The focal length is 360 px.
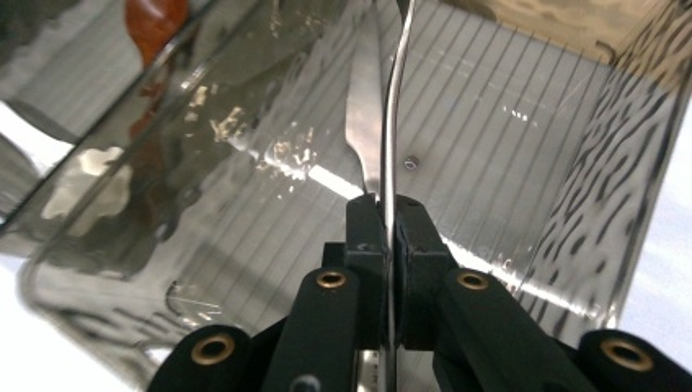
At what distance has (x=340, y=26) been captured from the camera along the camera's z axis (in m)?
0.23

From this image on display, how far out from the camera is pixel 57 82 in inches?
9.02

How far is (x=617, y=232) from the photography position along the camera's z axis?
115 mm

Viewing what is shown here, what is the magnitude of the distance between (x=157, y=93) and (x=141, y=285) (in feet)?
0.32

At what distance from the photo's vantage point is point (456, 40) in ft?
0.72

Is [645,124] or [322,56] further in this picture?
[322,56]

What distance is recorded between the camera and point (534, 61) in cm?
21.1

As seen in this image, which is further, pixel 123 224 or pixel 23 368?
pixel 23 368

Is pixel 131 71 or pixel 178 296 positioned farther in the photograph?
pixel 131 71

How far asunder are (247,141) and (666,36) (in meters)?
0.21

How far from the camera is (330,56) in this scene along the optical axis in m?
0.22

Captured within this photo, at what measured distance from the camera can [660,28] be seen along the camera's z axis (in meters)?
0.17

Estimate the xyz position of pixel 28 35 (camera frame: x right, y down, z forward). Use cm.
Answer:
(-20.0, -10.1, 22.2)

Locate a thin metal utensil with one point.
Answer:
(389,129)

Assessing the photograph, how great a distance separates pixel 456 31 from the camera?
8.75 inches

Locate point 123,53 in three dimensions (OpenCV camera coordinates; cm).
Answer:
(-14.8, -9.5, 23.4)

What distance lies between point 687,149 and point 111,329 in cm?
27.3

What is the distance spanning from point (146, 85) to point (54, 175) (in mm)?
43
